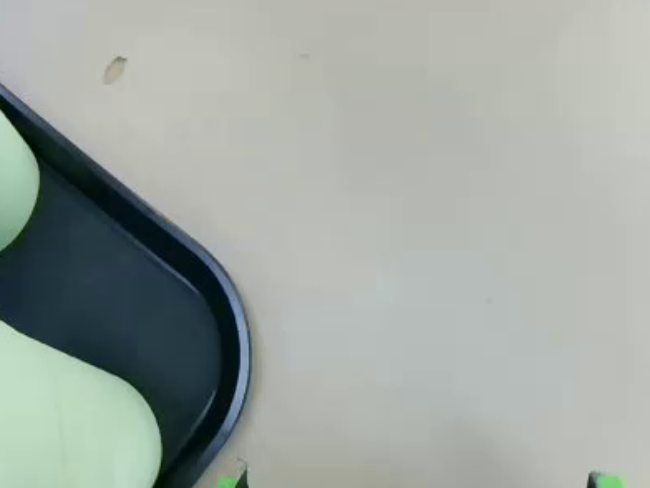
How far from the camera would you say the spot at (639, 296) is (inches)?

10.2

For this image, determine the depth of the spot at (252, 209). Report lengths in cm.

26.9

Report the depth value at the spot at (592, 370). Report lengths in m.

0.248

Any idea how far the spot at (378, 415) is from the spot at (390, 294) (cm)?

5.2

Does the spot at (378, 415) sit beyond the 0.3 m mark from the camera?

no

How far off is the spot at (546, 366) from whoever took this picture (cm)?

24.9

